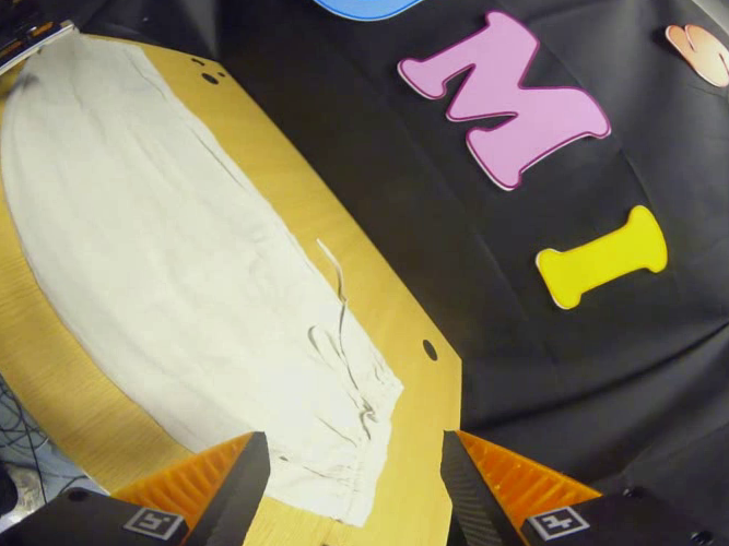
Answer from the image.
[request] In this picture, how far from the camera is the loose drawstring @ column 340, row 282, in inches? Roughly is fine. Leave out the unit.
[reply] 24
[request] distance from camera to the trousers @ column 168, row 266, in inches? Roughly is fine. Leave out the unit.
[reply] 12
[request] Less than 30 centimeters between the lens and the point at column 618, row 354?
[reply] No
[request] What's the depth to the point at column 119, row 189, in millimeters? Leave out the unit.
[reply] 300
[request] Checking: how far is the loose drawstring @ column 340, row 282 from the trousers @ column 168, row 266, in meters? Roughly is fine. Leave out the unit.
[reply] 0.33
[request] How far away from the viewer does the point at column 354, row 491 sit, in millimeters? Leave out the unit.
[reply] 310
